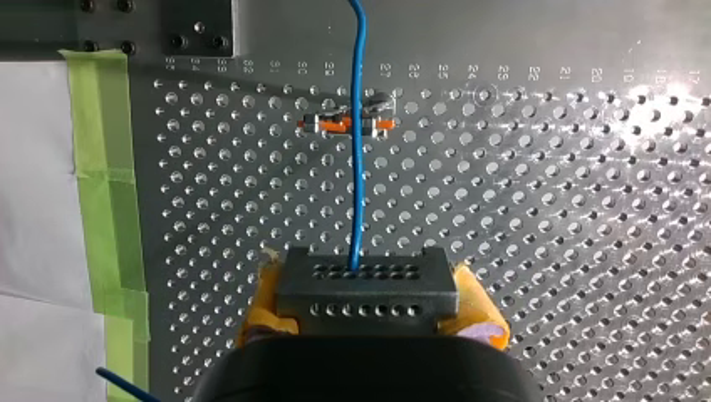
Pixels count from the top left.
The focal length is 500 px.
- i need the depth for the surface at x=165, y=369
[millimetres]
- 442 millimetres
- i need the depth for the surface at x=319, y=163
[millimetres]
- 377 millimetres
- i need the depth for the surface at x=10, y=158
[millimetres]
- 415 millimetres
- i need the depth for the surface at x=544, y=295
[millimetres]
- 377 millimetres
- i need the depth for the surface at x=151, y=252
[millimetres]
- 416 millimetres
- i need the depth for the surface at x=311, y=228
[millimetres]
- 390 millimetres
